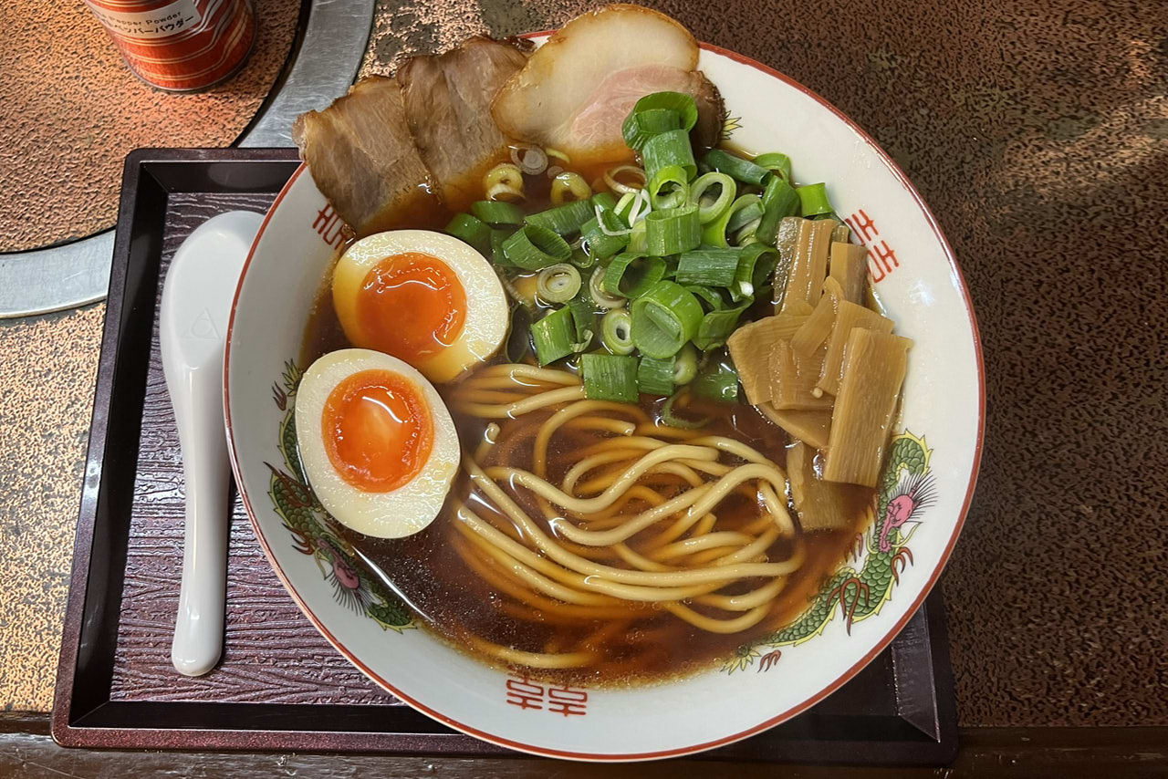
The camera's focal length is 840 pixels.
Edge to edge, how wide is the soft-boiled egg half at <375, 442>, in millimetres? 43 mm
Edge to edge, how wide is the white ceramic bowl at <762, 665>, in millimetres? 198 mm
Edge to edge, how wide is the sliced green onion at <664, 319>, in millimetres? 20 mm
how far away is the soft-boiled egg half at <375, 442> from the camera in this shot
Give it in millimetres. 241 mm
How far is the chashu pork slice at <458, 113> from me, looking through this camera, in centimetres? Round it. 27 cm
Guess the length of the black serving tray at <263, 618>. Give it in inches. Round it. 10 in
